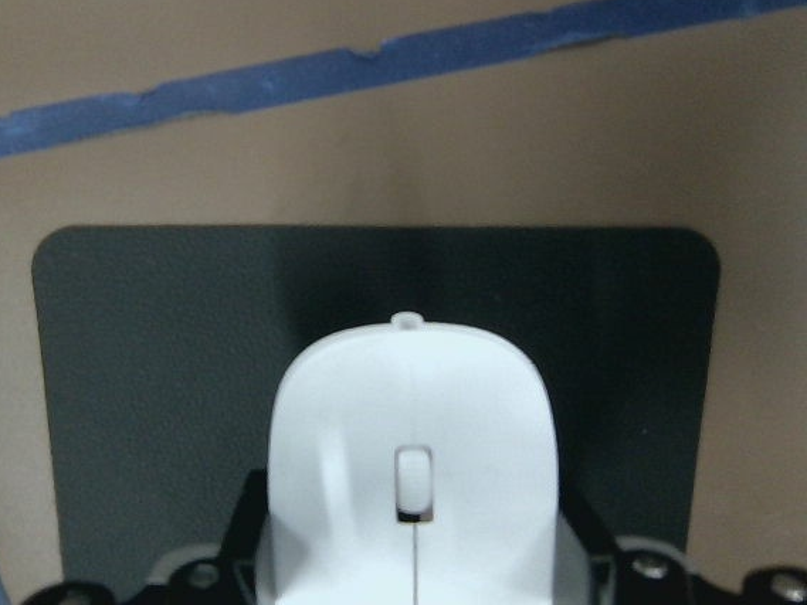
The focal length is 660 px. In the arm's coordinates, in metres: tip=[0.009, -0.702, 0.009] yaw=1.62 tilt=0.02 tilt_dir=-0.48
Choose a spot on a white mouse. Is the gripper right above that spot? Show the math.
White mouse: pixel (414, 455)
Where the gripper would land: (404, 502)
Offset right in the picture ~ 0.001 m
Offset up in the picture ~ 0.025 m
Picture right, in the arm's axes = (cos(yaw), sin(yaw)) = (cos(1.62), sin(1.62)) = (-0.049, 0.999)
Picture up, in the arm's axes = (-sin(yaw), cos(yaw)) = (-0.999, -0.049)
Move = offset right * picture right + offset up * picture up = 0.001 * (-0.049, 0.999) + 0.025 * (-0.999, -0.049) = (-0.025, 0.000) m
Goal = tip + move = (0.009, -0.702) + (-0.025, 0.000) = (-0.016, -0.702) m
Distance to move = sqrt((-0.025)**2 + 0.000**2) = 0.025 m
Lined up (within 0.02 m)? 0.025 >= 0.02, so no
